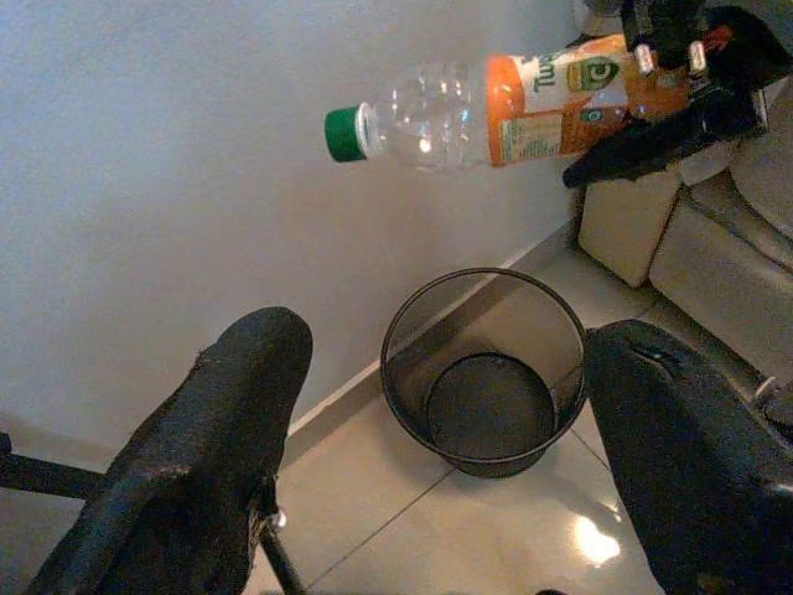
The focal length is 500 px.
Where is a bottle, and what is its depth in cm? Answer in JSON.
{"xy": [502, 110], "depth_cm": 24.1}
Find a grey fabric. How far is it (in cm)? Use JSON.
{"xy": [716, 198], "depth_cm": 64.9}
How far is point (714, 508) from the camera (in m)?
0.062
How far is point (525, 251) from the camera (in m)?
0.877
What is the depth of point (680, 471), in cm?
6.9
